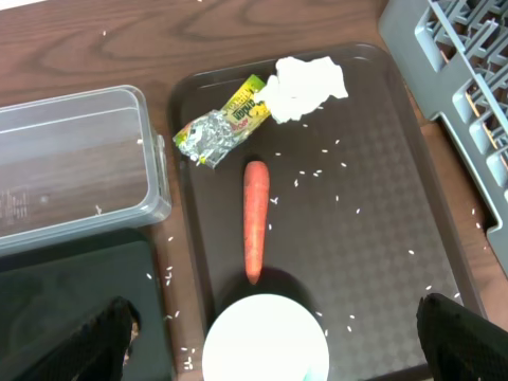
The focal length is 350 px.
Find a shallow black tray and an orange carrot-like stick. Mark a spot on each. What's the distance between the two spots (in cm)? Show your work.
Shallow black tray: pixel (342, 266), depth ~ 39.2 cm
Orange carrot-like stick: pixel (257, 181), depth ~ 38.7 cm
Difference across the image ~ 13.6 cm
Depth difference = 39.2 - 38.7 = 0.5 cm
Total distance = sqrt(difference across the image**2 + depth difference**2) = sqrt(13.6**2 + 0.5**2) = 13.6 cm
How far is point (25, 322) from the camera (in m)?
0.370
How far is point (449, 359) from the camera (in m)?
0.082
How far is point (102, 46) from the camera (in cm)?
46.3
